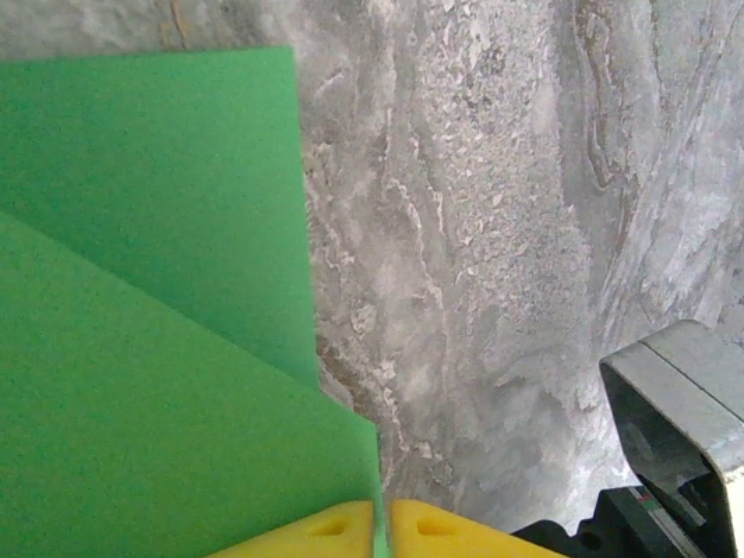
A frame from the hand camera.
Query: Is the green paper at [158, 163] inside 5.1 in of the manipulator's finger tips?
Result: yes
